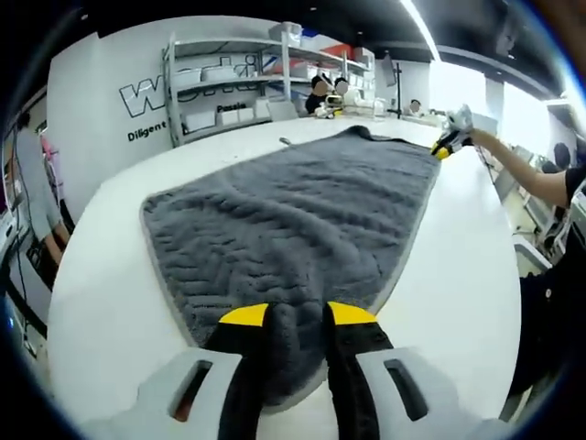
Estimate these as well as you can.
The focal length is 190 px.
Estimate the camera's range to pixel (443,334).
3.5 inches
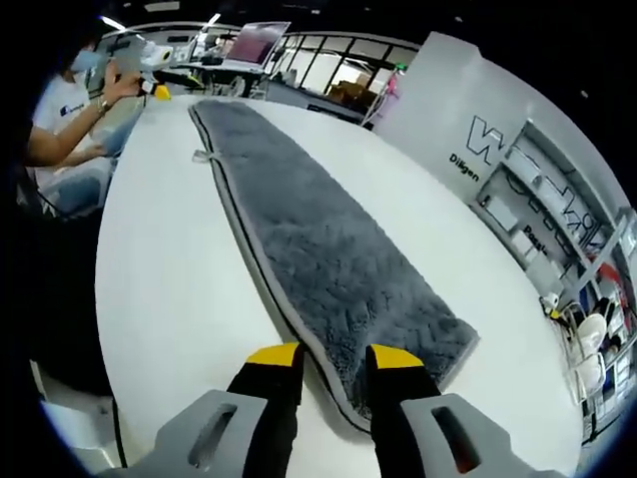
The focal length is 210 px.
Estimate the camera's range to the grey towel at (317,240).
7.9 inches
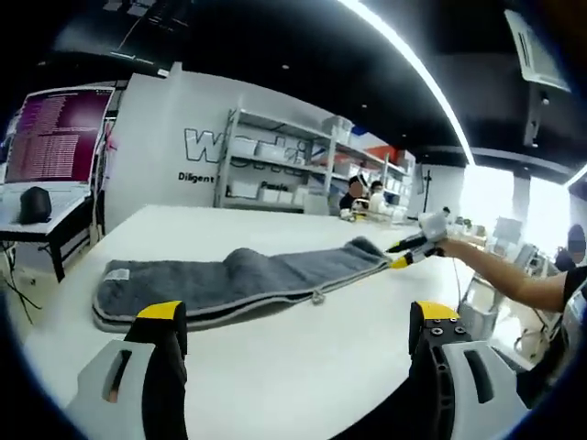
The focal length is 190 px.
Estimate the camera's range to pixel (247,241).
22.9 inches
